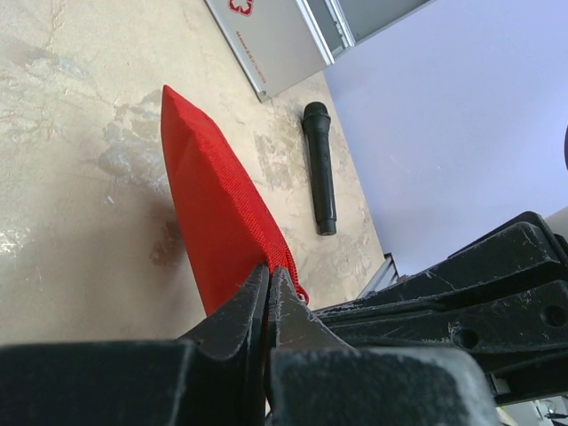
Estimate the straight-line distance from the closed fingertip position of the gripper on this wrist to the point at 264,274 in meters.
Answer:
0.02

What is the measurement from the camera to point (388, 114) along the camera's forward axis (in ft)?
2.53

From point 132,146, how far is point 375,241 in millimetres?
605

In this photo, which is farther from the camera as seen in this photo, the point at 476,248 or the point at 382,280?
the point at 382,280

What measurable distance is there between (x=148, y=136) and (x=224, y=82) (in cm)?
16.6

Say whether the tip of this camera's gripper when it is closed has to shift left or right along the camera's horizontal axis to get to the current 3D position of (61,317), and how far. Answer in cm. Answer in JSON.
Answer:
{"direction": "left", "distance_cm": 13.3}

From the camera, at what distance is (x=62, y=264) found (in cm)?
22.1

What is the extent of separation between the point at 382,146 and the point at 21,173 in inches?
27.58

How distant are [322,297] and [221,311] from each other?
425 mm

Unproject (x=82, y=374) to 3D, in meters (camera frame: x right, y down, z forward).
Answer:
(-0.019, 0.015, 0.032)

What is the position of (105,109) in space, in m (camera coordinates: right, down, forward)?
(-0.150, -0.086, 0.279)

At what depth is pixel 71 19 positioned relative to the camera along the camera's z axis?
0.902 ft

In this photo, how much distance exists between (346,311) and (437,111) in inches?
26.88

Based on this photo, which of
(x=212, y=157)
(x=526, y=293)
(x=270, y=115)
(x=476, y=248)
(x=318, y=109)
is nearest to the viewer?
(x=526, y=293)

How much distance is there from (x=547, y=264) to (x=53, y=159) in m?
0.29

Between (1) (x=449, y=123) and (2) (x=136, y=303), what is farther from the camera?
(1) (x=449, y=123)

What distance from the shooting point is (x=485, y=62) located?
0.67 meters

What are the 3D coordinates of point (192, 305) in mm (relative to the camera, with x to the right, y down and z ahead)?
(-85, 78, 300)

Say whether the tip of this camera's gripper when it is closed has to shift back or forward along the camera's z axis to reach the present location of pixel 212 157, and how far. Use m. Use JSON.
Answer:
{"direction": "forward", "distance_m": 0.033}

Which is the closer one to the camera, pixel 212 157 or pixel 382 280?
pixel 212 157

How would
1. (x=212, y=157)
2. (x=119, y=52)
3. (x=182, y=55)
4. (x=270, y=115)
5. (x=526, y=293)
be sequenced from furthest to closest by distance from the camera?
(x=270, y=115)
(x=182, y=55)
(x=119, y=52)
(x=212, y=157)
(x=526, y=293)

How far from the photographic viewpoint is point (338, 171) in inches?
27.64

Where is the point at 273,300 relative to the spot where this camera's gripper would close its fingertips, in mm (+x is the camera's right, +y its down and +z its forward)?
(3, 1, -45)

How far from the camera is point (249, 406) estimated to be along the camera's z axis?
6.7 cm

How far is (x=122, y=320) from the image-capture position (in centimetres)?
24.4

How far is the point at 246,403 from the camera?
2.48 inches

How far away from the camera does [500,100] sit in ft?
2.20
